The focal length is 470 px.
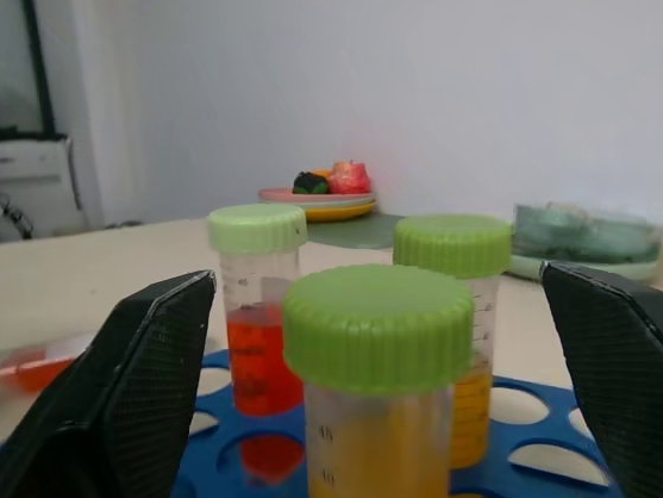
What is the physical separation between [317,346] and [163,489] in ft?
0.102

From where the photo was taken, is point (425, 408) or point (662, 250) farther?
point (662, 250)

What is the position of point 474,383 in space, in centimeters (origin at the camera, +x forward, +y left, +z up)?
(13.6, -4.2, -3.9)

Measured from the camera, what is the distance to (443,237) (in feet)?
0.412

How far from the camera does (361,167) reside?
78.8cm

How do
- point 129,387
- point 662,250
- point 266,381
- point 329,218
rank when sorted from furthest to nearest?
point 329,218 → point 266,381 → point 662,250 → point 129,387

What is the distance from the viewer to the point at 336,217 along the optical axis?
73.3cm

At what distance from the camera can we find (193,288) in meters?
0.086

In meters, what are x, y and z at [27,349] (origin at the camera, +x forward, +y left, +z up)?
(0.279, 0.180, -0.060)

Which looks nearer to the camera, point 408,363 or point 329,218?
point 408,363

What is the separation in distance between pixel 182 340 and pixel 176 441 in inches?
0.64

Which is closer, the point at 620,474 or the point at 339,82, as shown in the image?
the point at 620,474

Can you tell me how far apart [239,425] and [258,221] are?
0.073 metres

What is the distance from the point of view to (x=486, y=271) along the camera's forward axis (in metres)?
0.125

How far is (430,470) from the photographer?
81 mm

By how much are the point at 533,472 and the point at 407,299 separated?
99 mm

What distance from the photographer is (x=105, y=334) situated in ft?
0.220

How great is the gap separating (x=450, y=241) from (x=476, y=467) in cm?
7.1

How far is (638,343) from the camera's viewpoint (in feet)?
0.220

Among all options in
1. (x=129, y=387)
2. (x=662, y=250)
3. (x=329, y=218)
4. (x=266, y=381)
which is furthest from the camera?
(x=329, y=218)

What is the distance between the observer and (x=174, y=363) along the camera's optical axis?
0.248ft

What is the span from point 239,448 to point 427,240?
9.3 cm

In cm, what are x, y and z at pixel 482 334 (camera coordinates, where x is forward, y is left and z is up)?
(13.3, -4.3, -2.4)
